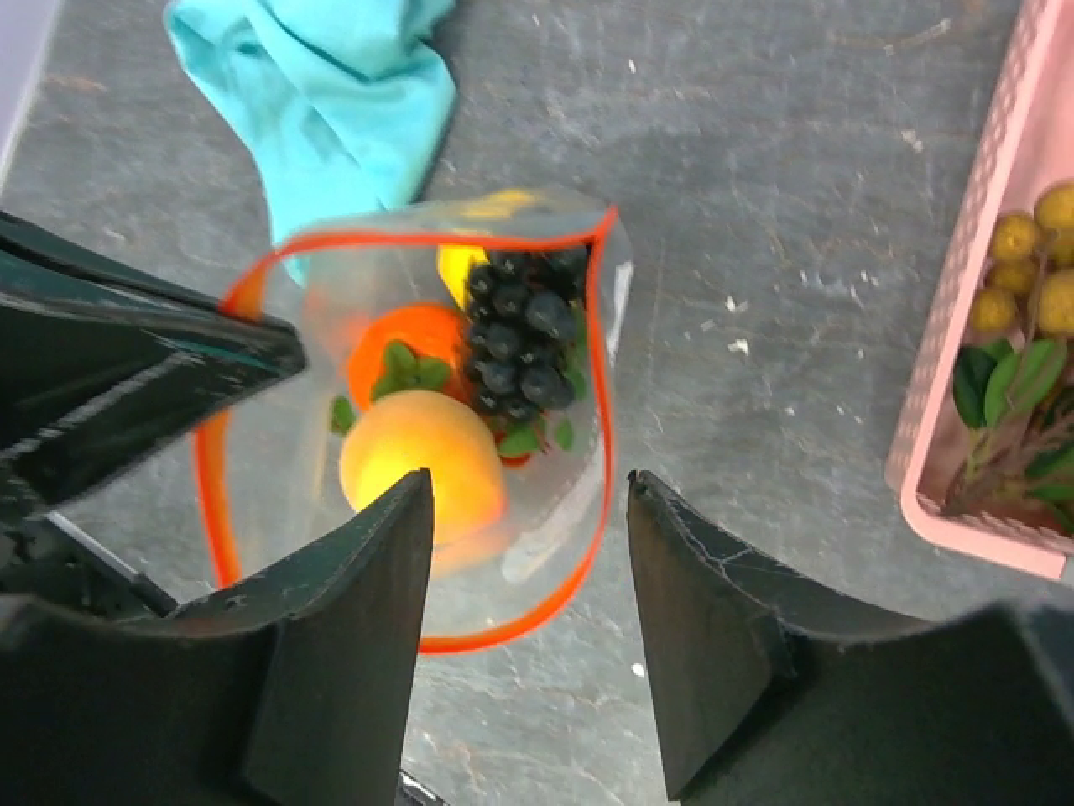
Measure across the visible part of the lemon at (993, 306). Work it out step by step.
Actual span ~ 2.0 cm
Opposite edges: (993, 287), (993, 331)
Apparent span = 331 - 287 = 44 px
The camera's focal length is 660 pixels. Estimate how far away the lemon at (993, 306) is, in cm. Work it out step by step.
Depth = focal length * actual span / apparent span = 660 * 2.0 / 44 = 30.0 cm
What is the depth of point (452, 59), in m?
0.43
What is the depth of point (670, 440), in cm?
39.0
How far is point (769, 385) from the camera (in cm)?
37.4
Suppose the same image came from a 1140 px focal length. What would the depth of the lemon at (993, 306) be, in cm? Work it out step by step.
Depth = focal length * actual span / apparent span = 1140 * 2.0 / 44 = 51.8 cm
